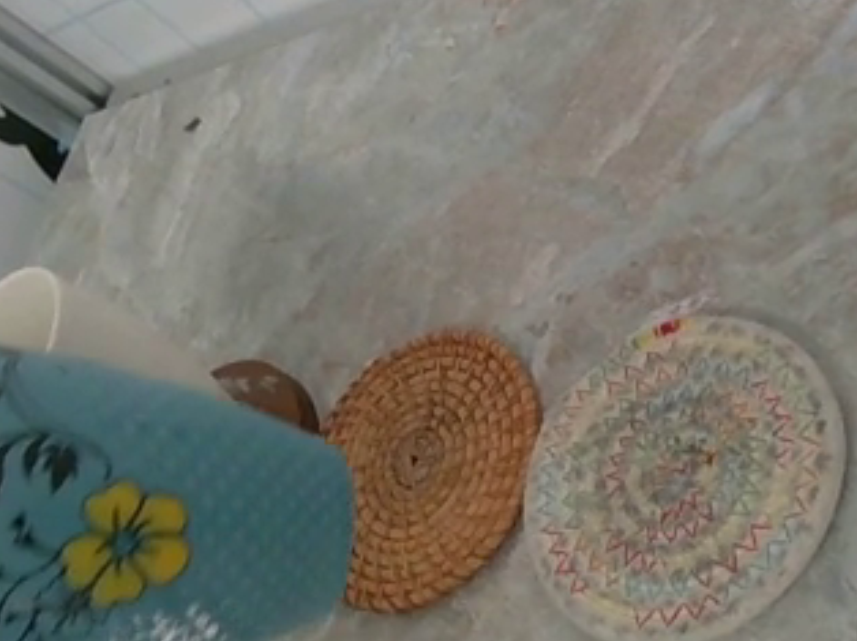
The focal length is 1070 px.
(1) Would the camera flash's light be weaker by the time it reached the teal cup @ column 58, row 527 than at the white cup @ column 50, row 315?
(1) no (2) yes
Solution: (1)
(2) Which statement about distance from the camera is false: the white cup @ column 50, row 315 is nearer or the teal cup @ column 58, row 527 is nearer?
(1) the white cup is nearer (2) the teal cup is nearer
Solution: (1)
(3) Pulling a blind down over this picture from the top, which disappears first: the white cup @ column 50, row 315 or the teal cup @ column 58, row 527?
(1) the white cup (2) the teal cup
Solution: (1)
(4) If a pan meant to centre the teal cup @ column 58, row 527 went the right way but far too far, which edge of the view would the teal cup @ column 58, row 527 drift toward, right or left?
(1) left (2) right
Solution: (2)
